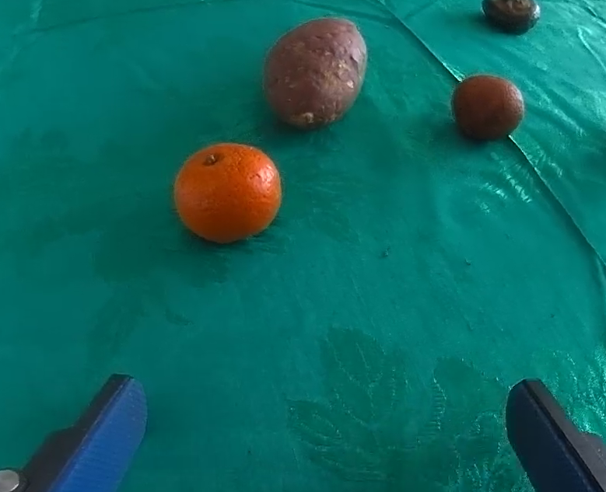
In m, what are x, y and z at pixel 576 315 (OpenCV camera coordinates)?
(0.092, 0.023, 0.142)

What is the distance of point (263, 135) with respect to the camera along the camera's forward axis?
19.1cm

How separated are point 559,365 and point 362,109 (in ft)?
0.444

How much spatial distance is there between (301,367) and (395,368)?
0.026 m

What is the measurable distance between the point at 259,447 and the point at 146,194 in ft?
0.323

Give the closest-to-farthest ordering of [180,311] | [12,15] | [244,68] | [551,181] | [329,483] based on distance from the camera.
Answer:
[329,483], [180,311], [551,181], [244,68], [12,15]

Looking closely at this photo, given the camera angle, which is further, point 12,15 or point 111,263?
point 12,15

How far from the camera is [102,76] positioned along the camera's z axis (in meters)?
0.219

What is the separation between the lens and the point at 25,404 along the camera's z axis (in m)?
0.113

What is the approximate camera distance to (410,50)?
25.1cm

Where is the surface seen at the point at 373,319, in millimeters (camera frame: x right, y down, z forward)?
(20, 21, 139)

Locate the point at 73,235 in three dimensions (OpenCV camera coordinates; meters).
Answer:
(-0.079, -0.004, 0.152)

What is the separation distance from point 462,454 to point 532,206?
10.6 cm

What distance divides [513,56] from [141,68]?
0.219 m

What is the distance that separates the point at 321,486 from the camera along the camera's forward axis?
0.107 m

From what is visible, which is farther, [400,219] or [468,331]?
[400,219]

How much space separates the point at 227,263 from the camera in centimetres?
14.9

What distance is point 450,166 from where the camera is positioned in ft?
0.609

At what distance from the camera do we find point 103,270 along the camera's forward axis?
0.144 m

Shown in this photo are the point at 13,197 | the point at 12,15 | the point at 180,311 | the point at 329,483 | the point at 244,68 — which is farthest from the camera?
the point at 12,15

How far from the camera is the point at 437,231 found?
0.163 meters

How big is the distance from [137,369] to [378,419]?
0.067 metres

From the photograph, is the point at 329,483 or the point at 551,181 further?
the point at 551,181
